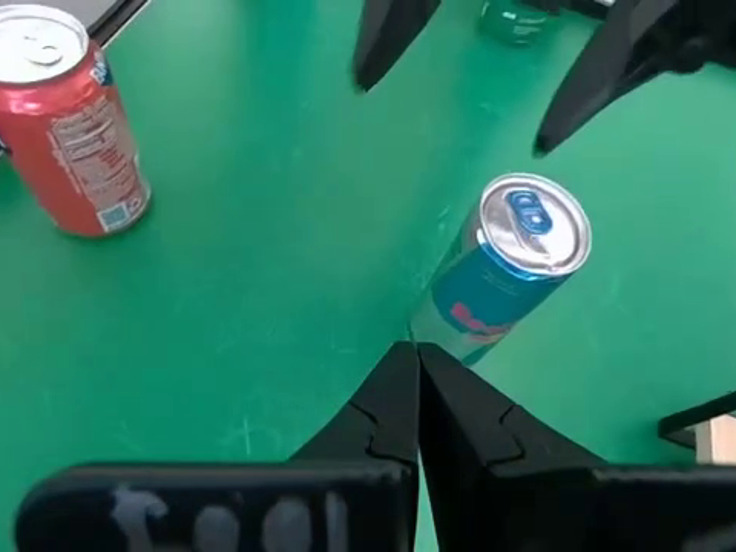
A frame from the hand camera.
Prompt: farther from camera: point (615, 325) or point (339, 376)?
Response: Point (615, 325).

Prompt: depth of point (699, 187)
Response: 443 mm.

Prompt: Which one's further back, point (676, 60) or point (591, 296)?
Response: Point (591, 296).

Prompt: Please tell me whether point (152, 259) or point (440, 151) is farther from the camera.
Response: Point (440, 151).

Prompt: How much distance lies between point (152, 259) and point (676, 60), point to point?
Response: 295 mm.

